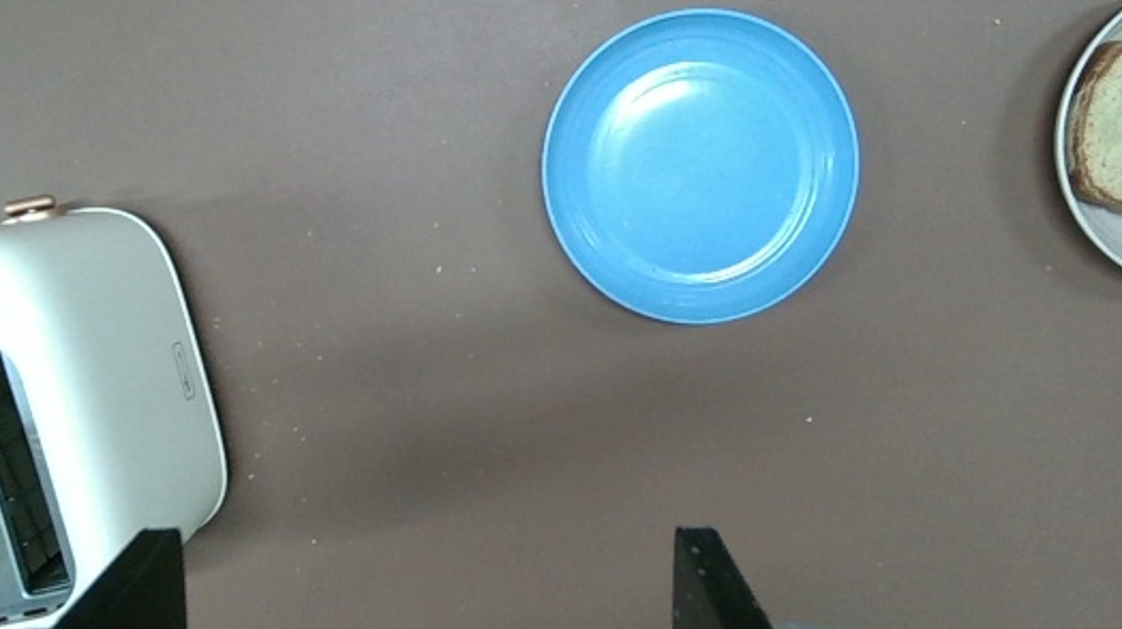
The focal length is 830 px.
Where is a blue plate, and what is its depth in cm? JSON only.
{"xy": [703, 137], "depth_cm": 53.4}
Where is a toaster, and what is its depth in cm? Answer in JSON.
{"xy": [41, 328], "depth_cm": 41.2}
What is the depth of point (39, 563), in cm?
43.9
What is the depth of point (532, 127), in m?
0.548
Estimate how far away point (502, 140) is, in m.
0.549
